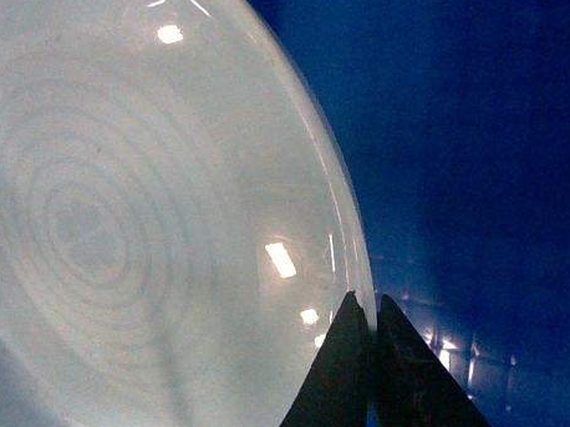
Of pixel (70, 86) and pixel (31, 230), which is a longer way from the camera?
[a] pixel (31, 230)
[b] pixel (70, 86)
a

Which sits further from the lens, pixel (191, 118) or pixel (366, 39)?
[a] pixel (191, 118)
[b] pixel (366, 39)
b

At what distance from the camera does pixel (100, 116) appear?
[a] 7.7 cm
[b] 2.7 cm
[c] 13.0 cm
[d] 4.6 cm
c

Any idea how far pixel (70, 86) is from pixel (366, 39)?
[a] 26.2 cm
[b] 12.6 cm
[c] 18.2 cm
a

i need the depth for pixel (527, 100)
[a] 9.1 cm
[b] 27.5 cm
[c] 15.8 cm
b

